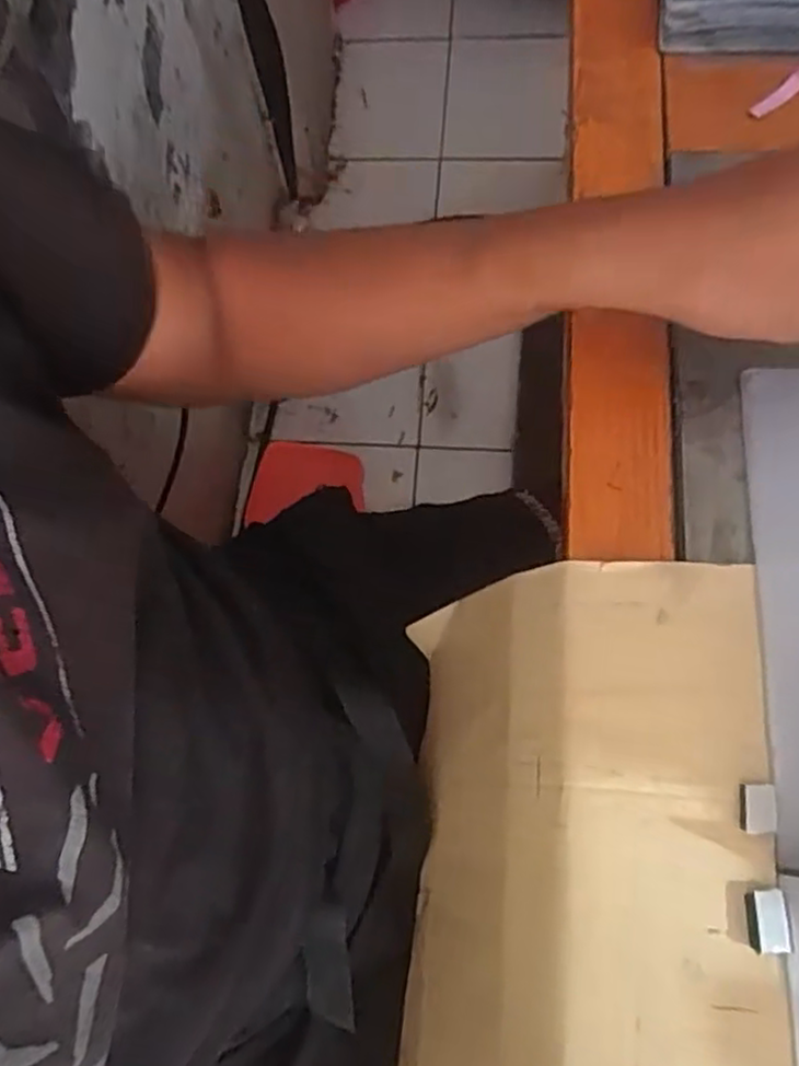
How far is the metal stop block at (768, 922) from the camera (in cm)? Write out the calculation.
Edge pixels: (764, 889), (772, 955)
Real size: about 2.7 cm
Size in the image = sqrt((772 - 764)^2 + (955 - 889)^2) = 66 px
Focal length: about 750 px
Distance = focal length * real size / size in the image = 750 * 2.7 / 66 = 30.7 cm
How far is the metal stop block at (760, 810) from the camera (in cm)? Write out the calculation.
Edge pixels: (758, 783), (758, 836)
Real size: about 2.2 cm
Size in the image = 836 - 783 = 53 px
Distance = focal length * real size / size in the image = 750 * 2.2 / 53 = 31.1 cm
